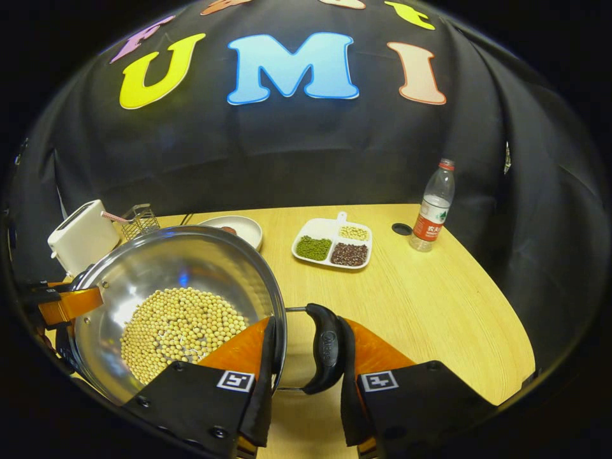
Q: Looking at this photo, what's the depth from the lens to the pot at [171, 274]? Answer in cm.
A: about 22 centimetres
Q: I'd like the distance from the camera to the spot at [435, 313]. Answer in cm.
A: about 27 centimetres
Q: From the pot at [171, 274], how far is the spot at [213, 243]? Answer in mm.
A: about 91 millimetres
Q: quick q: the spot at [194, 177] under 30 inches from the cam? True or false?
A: true
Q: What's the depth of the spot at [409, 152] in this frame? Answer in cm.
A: about 53 centimetres
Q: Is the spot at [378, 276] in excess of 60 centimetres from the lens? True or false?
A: false
